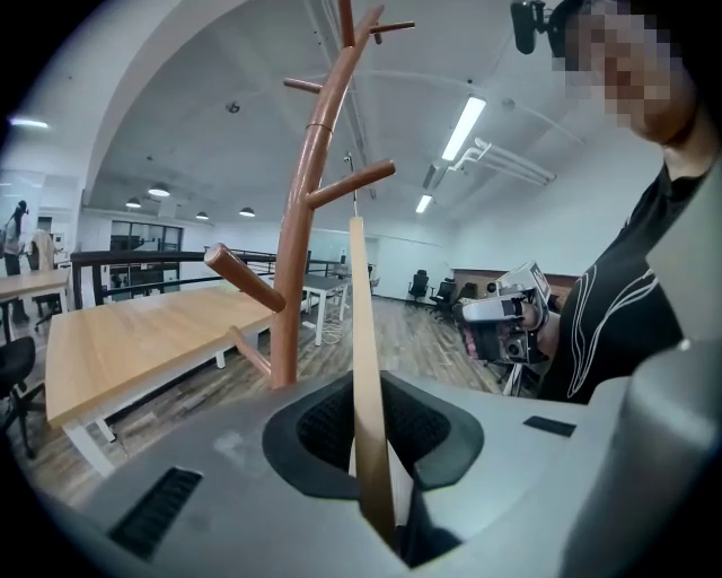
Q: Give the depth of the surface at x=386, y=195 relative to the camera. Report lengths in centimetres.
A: around 505.4 centimetres
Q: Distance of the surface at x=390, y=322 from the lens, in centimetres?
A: around 344.9 centimetres
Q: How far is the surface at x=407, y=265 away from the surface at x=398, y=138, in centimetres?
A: around 386.9 centimetres
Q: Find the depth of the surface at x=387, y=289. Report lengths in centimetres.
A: around 585.7 centimetres
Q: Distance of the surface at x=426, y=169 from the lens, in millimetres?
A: around 3175 millimetres
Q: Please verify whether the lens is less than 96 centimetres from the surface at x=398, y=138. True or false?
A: false
